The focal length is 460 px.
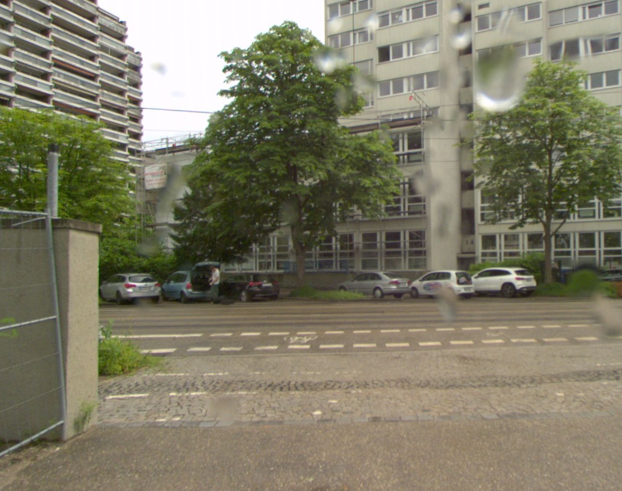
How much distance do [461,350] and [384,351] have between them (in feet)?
5.45

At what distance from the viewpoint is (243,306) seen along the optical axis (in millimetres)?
22227

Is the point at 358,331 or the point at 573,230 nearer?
the point at 358,331

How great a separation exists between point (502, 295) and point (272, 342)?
49.9 ft

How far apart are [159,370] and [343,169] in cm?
2166

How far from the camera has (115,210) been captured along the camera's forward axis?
1000 inches

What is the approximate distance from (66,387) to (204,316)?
528 inches

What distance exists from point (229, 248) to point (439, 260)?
14119mm

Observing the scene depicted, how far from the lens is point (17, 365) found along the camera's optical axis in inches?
171

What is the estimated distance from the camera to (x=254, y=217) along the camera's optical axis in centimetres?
3049

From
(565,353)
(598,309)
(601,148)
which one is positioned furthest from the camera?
(601,148)

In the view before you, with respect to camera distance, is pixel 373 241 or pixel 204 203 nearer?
pixel 204 203

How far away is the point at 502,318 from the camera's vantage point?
13933mm

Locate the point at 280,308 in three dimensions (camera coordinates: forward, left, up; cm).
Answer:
(1992, 111, -270)

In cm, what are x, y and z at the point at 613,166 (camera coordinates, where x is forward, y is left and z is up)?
(2013, -1458, 388)

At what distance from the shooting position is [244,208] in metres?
27.1

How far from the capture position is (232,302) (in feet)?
73.4

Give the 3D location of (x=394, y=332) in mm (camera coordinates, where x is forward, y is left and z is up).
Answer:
(11994, -2274, -2332)

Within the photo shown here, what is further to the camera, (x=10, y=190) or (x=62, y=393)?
(x=10, y=190)

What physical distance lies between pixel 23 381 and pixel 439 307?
1625cm

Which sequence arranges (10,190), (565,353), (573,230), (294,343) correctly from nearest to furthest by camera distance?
(565,353), (294,343), (10,190), (573,230)

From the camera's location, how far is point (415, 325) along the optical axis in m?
13.2

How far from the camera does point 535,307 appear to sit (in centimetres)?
1761
